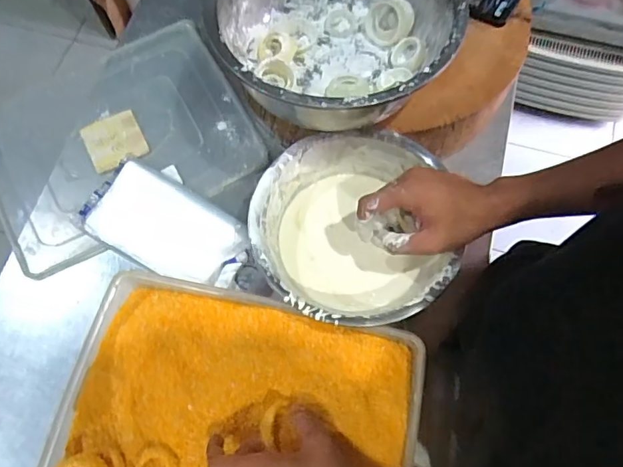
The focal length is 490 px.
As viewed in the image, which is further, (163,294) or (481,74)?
(481,74)

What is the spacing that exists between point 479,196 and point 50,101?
590 mm

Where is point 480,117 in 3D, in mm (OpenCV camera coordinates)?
(215, -147, 631)

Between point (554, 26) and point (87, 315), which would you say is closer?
point (87, 315)

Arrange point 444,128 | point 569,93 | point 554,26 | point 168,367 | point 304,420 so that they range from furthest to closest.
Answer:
point 569,93 → point 554,26 → point 444,128 → point 168,367 → point 304,420

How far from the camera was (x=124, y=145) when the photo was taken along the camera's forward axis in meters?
0.663

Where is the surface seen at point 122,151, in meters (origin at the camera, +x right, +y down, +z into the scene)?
(-0.261, -0.114, 0.660)

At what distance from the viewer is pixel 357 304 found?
1.922 feet

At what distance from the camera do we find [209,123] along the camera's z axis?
2.254 ft

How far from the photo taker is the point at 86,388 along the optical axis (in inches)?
20.60

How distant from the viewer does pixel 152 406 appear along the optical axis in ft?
1.742

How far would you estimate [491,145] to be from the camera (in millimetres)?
690

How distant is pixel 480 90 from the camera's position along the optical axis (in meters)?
0.627

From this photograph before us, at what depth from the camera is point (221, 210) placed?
630 millimetres

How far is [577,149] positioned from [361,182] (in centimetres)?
138.9

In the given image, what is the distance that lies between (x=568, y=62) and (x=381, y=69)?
45.75 inches

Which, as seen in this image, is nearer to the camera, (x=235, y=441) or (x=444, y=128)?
(x=235, y=441)

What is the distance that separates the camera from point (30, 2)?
1.859 meters

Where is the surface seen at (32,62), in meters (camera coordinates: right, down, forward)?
(-1.033, -0.633, 1.765)

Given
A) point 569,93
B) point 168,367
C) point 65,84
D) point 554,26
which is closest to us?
point 168,367

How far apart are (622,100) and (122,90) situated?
163.1 centimetres

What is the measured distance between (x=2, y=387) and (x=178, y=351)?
0.219 meters

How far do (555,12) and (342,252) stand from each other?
1314mm
